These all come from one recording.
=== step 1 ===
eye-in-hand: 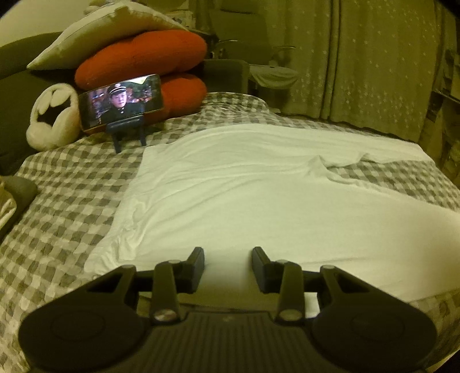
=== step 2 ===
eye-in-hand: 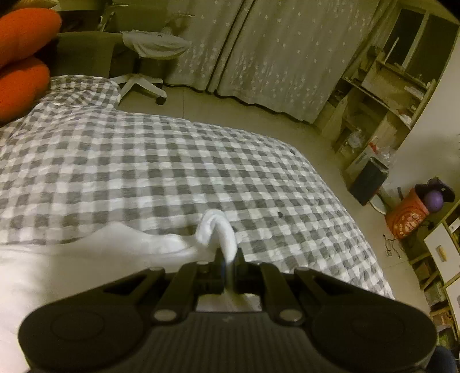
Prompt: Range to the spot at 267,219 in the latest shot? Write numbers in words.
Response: twenty-eight centimetres

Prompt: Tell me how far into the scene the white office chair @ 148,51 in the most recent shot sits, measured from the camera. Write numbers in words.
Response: ninety-two centimetres

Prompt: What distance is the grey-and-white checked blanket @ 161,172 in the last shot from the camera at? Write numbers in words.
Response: twenty-eight centimetres

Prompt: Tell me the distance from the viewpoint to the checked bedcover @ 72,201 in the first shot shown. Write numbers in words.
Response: twenty-five centimetres

